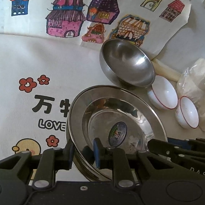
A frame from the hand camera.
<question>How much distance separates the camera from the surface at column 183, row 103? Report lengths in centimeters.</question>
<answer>33.8</answer>
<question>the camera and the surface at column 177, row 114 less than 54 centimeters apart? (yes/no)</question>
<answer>Yes.</answer>
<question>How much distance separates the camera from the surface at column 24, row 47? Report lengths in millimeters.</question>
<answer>249</answer>
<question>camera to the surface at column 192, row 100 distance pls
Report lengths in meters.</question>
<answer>0.351</answer>
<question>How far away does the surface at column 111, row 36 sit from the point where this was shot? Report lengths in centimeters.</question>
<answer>29.8</answer>
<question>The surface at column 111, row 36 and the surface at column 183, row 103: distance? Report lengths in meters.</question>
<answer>0.249</answer>
